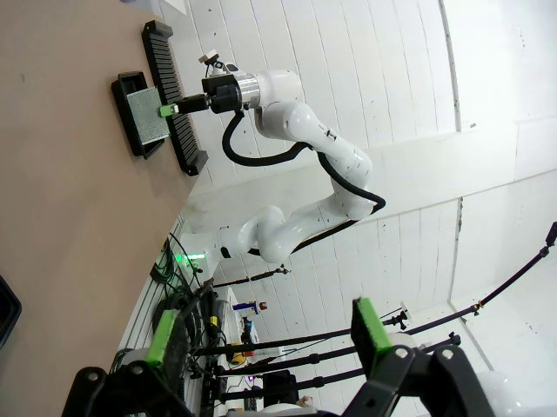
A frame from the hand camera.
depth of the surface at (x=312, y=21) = 172.4 centimeters
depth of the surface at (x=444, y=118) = 200.4 centimeters
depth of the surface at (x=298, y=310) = 280.9 centimeters
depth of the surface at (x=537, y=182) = 222.0 centimeters
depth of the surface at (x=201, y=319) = 110.2 centimeters
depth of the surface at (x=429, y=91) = 191.7 centimeters
